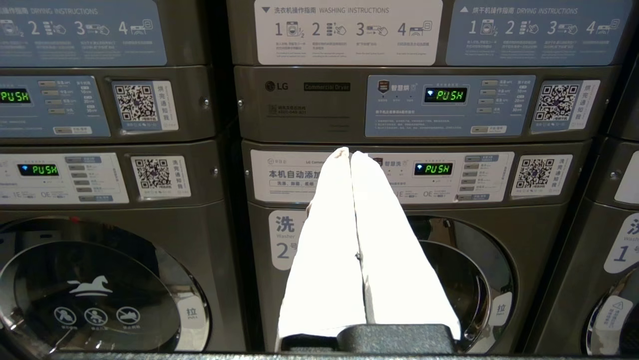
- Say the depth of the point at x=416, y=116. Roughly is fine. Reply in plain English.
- From where the picture was taken, the point at x=416, y=116 is about 22 in away.
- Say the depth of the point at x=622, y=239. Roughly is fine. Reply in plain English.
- From where the picture was taken, the point at x=622, y=239 is about 26 in away.
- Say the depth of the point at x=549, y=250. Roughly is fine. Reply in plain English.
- From where the picture was taken, the point at x=549, y=250 is about 28 in away.
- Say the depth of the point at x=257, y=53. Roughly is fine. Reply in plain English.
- From where the picture was taken, the point at x=257, y=53 is about 21 in away.
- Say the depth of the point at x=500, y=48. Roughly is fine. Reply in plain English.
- From where the picture was taken, the point at x=500, y=48 is about 20 in away.
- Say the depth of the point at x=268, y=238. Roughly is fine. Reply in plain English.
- From where the picture was taken, the point at x=268, y=238 is about 27 in away.
